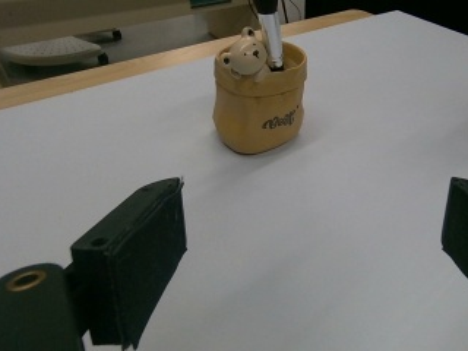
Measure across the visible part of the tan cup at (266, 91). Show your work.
True size ≈ 7.5 cm
Edges: (215, 90), (302, 93)
Size in pixels = √((302 - 215)² + (93 - 90)²) = 87 px
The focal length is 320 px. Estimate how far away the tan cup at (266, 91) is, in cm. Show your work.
Depth = focal length × true size / size in pixels = 320 × 7.5 / 87 = 27.6 cm
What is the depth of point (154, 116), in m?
0.331
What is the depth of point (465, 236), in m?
0.085
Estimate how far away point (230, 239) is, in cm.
22.5
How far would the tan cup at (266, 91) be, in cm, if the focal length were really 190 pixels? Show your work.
Depth = focal length × true size / size in pixels = 190 × 7.5 / 87 = 16.4 cm
